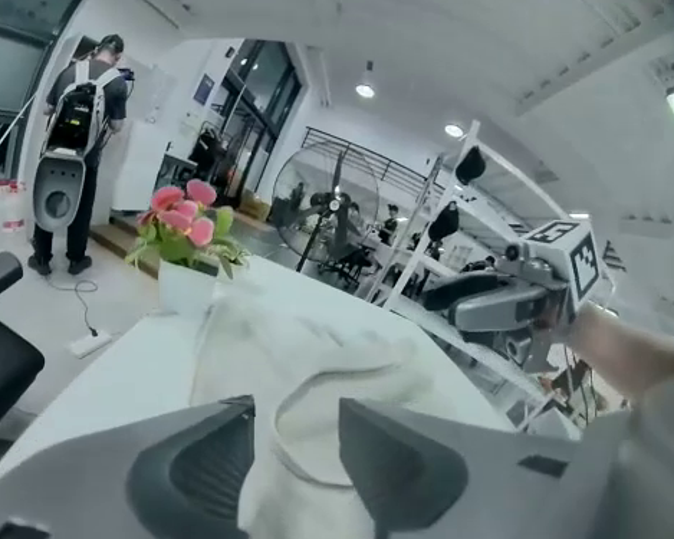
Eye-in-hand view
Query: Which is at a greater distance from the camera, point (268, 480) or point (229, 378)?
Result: point (229, 378)
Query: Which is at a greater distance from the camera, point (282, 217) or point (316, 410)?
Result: point (282, 217)
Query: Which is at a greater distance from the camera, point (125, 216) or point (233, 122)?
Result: point (233, 122)
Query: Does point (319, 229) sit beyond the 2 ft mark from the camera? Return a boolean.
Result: True
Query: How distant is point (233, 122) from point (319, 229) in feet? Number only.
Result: 14.0
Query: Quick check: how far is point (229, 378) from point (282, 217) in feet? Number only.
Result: 4.2
